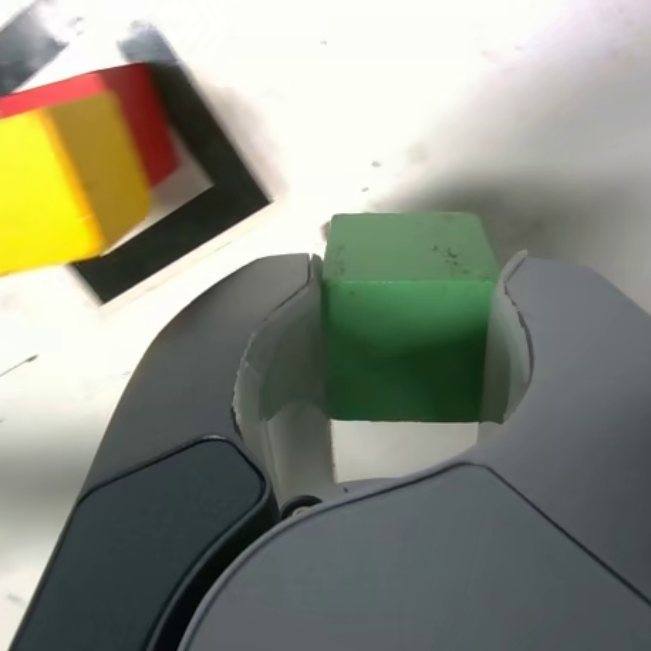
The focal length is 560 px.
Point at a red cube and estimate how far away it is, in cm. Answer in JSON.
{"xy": [130, 83], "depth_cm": 18.9}
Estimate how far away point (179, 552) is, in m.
0.061
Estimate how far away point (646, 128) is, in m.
0.199
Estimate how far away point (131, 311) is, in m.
0.257
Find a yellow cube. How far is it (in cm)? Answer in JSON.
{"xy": [40, 186], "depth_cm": 14.5}
